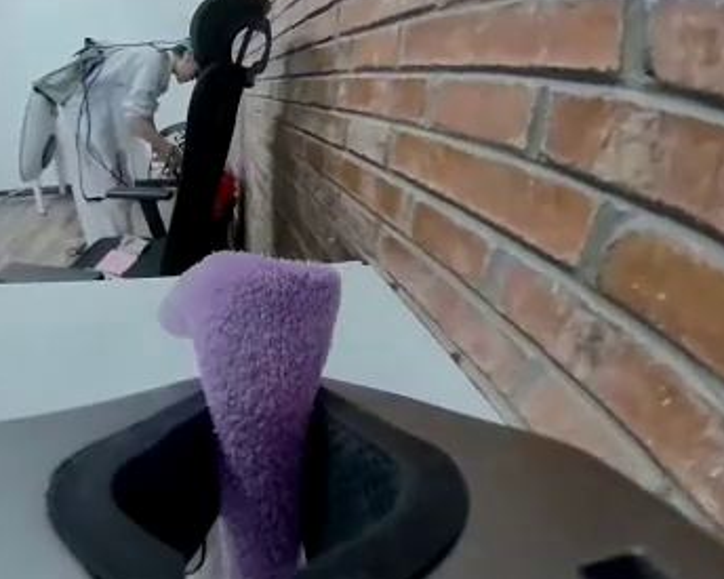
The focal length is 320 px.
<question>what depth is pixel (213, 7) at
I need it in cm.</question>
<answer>36.3 cm.</answer>
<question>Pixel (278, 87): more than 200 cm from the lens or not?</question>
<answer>No.</answer>
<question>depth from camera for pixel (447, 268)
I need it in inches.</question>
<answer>12.3 in.</answer>
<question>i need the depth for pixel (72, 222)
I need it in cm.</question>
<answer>173.8 cm.</answer>
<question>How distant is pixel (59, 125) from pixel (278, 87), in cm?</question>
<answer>109.0 cm.</answer>
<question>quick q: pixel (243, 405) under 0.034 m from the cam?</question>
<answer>No.</answer>
